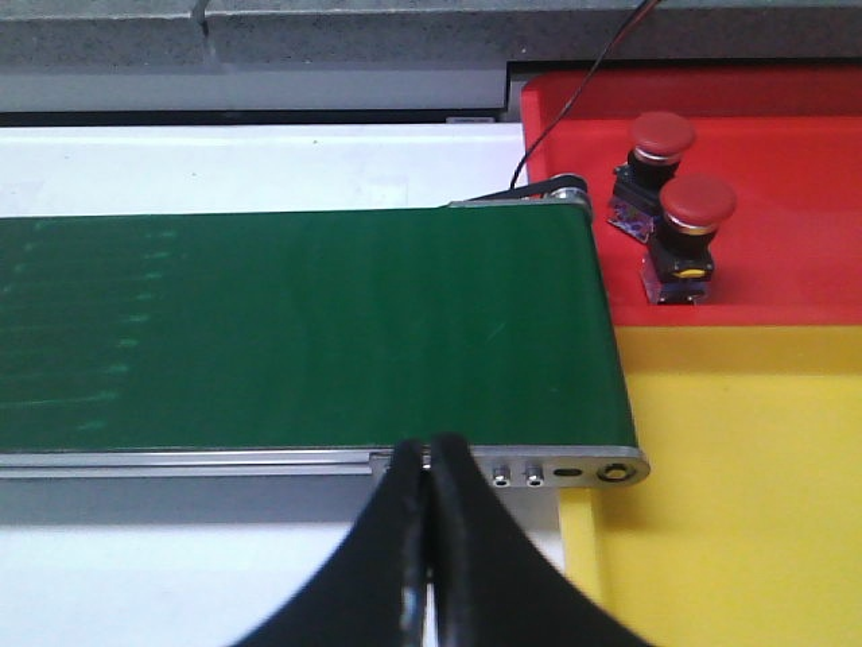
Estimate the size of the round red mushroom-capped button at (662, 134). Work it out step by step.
True span ~ 3.7 cm
Edges: (631, 134), (695, 134)
Span in pixels = 695 - 631 = 64 px
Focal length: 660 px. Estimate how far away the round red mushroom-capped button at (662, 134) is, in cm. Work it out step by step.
Distance = focal length * true span / span in pixels = 660 * 3.7 / 64 = 38.2 cm
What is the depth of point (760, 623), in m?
0.285
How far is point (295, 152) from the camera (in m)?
0.527
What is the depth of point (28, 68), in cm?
51.6
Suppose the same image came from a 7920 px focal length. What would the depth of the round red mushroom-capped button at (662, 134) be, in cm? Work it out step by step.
Distance = focal length * true span / span in pixels = 7920 * 3.7 / 64 = 457.9 cm
